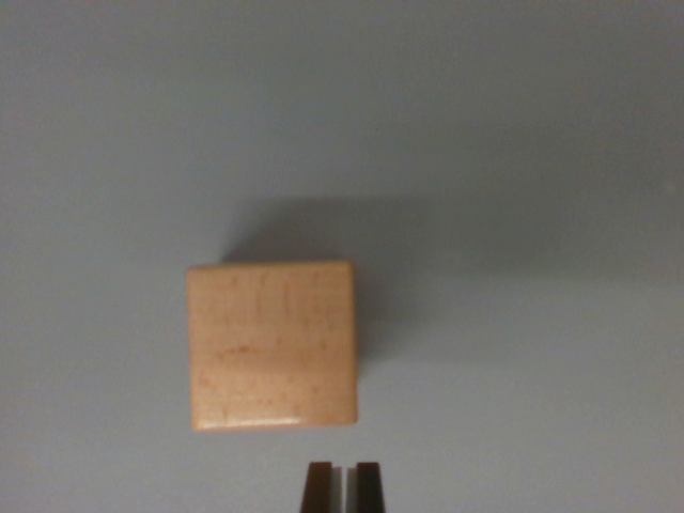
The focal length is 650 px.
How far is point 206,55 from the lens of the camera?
21.1cm

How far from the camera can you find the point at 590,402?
0.712ft

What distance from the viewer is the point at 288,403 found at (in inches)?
6.80

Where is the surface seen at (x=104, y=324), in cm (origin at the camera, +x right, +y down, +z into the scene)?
(-7.9, 2.0, 21.4)

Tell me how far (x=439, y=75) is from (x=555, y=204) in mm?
56

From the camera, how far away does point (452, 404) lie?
0.711ft

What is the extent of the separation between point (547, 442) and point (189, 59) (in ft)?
0.561

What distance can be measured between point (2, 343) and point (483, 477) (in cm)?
16.3

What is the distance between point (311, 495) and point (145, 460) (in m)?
0.108

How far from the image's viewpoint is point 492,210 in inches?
8.43

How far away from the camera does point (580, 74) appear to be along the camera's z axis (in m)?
0.213

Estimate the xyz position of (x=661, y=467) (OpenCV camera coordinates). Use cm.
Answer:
(10.4, 6.8, 21.8)

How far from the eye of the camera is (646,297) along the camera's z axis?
0.709 feet

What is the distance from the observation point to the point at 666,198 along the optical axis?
21.5 centimetres

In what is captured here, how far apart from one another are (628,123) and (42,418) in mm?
214

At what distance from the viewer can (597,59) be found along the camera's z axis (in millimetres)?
213

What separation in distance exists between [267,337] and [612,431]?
0.404ft

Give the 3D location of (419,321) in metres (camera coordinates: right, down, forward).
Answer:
(0.024, 0.019, 0.215)
